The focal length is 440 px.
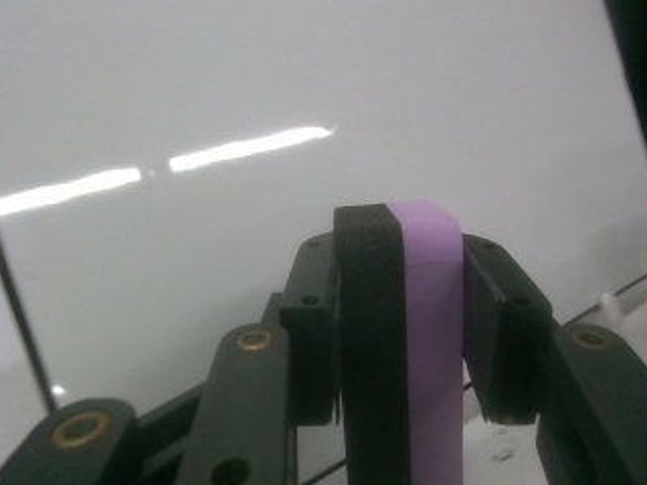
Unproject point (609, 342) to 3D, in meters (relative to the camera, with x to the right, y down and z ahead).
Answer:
(0.045, 0.016, 0.065)

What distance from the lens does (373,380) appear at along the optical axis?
8.7 cm

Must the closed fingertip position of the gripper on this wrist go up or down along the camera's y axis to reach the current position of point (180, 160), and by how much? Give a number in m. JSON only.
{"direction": "up", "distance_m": 0.039}

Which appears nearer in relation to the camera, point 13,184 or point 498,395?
point 498,395

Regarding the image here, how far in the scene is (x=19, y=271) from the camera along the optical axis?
0.156 meters

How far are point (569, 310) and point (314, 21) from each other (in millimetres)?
219

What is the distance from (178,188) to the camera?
0.587ft

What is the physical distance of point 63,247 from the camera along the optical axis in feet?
0.529

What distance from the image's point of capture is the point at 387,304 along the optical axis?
0.089 m

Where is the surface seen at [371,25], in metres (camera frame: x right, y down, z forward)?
(0.025, -0.113, 0.225)

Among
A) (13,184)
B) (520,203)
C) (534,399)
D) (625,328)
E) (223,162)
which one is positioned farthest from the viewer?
(625,328)

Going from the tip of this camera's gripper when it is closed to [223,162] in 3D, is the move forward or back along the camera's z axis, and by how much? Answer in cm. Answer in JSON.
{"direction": "forward", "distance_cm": 7.5}

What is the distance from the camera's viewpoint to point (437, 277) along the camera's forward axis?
0.298 feet

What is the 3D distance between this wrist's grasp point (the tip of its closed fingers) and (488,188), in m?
0.157

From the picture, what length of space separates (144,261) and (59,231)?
0.030 meters

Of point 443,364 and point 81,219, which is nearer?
point 443,364

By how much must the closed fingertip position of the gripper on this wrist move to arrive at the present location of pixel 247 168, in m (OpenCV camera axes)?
(-0.051, -0.038, 0.079)

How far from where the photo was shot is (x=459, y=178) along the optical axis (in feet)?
0.775

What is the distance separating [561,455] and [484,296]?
2.8 cm

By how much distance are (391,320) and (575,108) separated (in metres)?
0.272

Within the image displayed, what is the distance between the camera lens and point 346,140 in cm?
21.1

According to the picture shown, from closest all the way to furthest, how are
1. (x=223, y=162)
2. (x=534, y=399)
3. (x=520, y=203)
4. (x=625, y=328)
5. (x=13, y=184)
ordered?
(x=534, y=399) < (x=13, y=184) < (x=223, y=162) < (x=520, y=203) < (x=625, y=328)

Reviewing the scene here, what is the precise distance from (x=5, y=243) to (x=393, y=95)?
178 millimetres

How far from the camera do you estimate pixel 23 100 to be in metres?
0.161

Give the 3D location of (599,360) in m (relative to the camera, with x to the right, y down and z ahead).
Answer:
(0.040, 0.017, 0.061)

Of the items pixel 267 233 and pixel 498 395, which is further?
pixel 267 233
